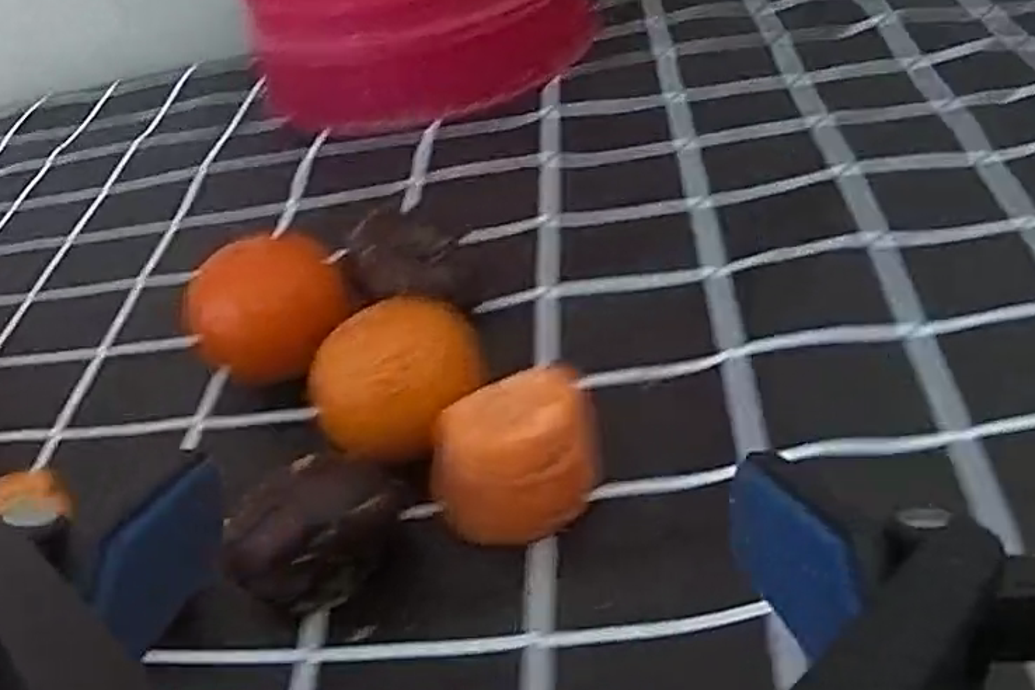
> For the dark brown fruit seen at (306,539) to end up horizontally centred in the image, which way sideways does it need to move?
right
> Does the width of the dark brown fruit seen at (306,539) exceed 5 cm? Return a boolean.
false
